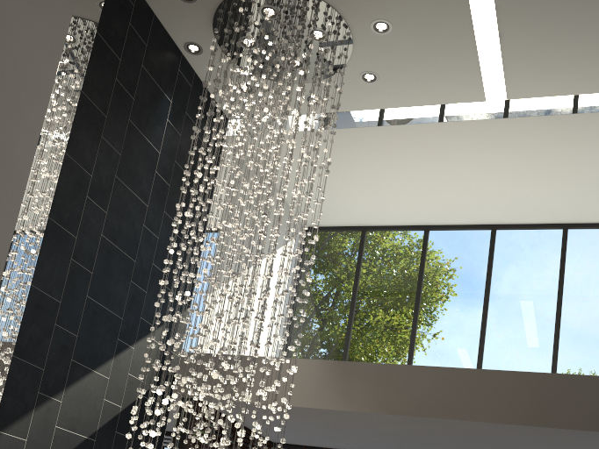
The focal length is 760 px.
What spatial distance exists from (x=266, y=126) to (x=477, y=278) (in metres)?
4.12

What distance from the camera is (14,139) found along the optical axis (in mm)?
5589

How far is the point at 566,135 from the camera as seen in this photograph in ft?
26.7

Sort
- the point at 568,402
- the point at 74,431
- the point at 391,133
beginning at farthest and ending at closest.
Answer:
the point at 391,133 → the point at 568,402 → the point at 74,431

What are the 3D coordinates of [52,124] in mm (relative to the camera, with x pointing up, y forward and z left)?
(738, 5988, 1883)

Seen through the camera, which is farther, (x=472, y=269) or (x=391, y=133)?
(x=472, y=269)

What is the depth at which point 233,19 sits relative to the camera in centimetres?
735

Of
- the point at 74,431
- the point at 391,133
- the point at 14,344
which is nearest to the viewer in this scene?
the point at 14,344

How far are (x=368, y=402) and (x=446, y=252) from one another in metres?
3.53

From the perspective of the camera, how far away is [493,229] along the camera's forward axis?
1002 centimetres

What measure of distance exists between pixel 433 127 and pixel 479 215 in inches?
77.8

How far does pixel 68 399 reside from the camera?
19.5ft

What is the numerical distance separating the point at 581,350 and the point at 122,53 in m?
6.04

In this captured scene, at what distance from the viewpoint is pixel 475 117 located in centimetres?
808

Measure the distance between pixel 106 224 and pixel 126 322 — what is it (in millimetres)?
894

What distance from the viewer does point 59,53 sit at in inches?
241

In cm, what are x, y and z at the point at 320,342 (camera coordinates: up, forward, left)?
(-158, 1010, -28)

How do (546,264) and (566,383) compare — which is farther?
(546,264)

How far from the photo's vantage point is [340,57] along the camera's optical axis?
7581mm

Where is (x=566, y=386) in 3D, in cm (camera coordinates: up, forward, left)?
(-141, 657, -235)

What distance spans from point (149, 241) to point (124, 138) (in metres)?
0.96

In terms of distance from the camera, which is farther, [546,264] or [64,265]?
[546,264]

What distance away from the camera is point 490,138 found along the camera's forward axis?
8367 millimetres
